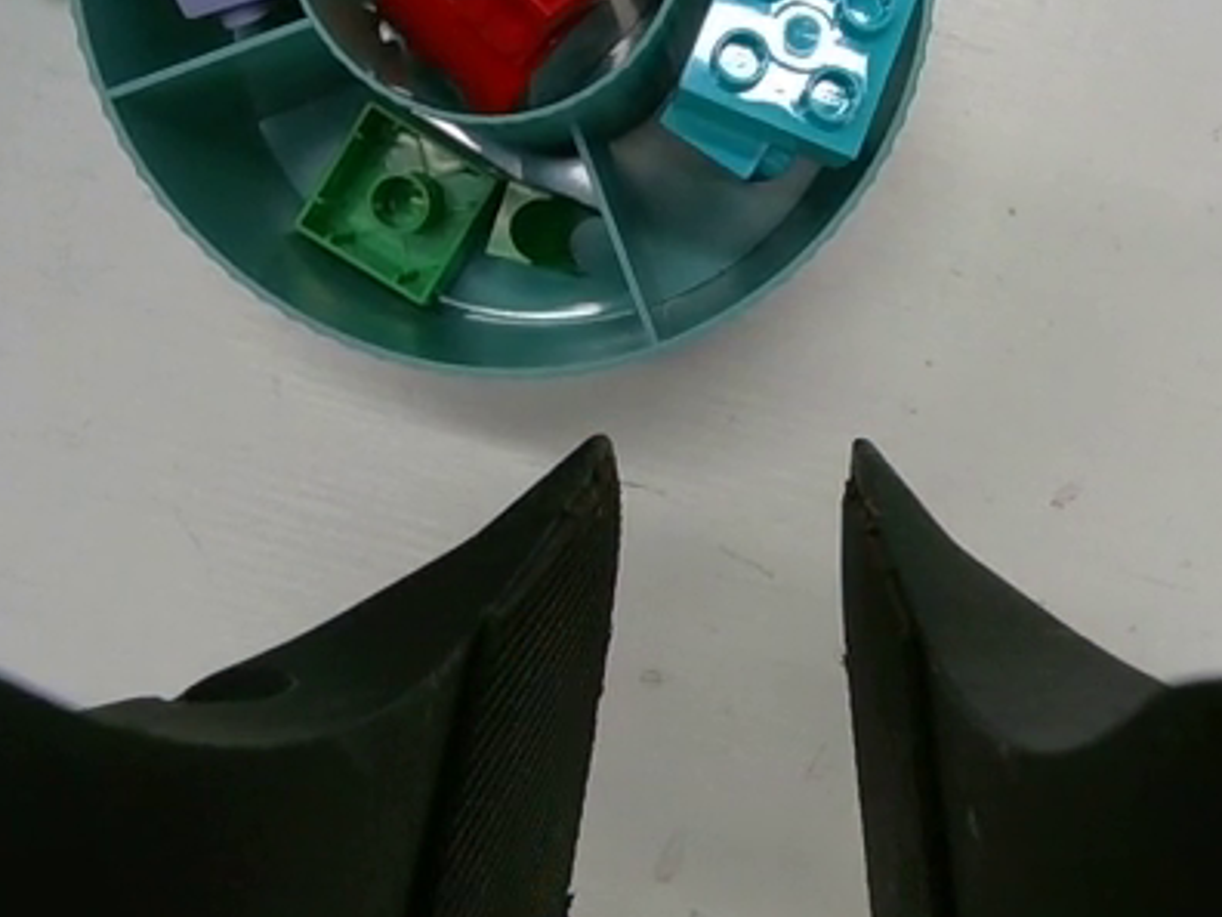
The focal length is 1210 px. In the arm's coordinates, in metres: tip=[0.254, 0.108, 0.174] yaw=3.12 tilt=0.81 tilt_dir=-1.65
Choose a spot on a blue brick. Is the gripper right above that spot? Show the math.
Blue brick: at (810, 23)
Where the gripper would land: (719, 347)
Gap right in the image ≈ 0.014 m
Gap up in the image ≈ 0.063 m
Image right, in the arm's axes = (cos(yaw), sin(yaw)) = (cos(3.12), sin(3.12)) = (-1.000, 0.022)
Image up, in the arm's axes = (-sin(yaw), cos(yaw)) = (-0.022, -1.000)
Move = gap right × image right + gap up × image up = 0.014 × (-1.000, 0.022) + 0.063 × (-0.022, -1.000) = (-0.015, -0.063) m
Goal = tip + move = (0.254, 0.108) + (-0.015, -0.063) = (0.239, 0.045) m
Distance to move = √((-0.015)² + (-0.063)²) = 0.065 m
Lined up (within 0.02 m)? 0.065 ≥ 0.02, so no
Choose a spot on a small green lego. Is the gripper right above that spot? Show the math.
Small green lego: at (402, 208)
Where the gripper would land: (719, 347)
Gap right in the image ≈ -0.068 m
Gap up in the image ≈ 0.035 m
Image right, in the arm's axes = (cos(yaw), sin(yaw)) = (cos(3.12), sin(3.12)) = (-1.000, 0.022)
Image up, in the arm's axes = (-sin(yaw), cos(yaw)) = (-0.022, -1.000)
Move = gap right × image right + gap up × image up = -0.068 × (-1.000, 0.022) + 0.035 × (-0.022, -1.000) = (0.067, -0.036) m
Goal = tip + move = (0.254, 0.108) + (0.067, -0.036) = (0.321, 0.072) m
Distance to move = √(0.067² + (-0.036)²) = 0.076 m
Lined up (within 0.02 m)? 0.076 ≥ 0.02, so no
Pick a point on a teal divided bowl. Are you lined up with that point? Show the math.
Teal divided bowl: at (232, 128)
Where the gripper would land: (719, 347)
Gap right in the image ≈ -0.103 m
Gap up in the image ≈ 0.051 m
Image right, in the arm's axes = (cos(yaw), sin(yaw)) = (cos(3.12), sin(3.12)) = (-1.000, 0.022)
Image up, in the arm's axes = (-sin(yaw), cos(yaw)) = (-0.022, -1.000)
Move = gap right × image right + gap up × image up = -0.103 × (-1.000, 0.022) + 0.051 × (-0.022, -1.000) = (0.102, -0.053) m
Goal = tip + move = (0.254, 0.108) + (0.102, -0.053) = (0.356, 0.055) m
Distance to move = √(0.102² + (-0.053)²) = 0.115 m
Lined up (within 0.02 m)? 0.115 ≥ 0.02, so no
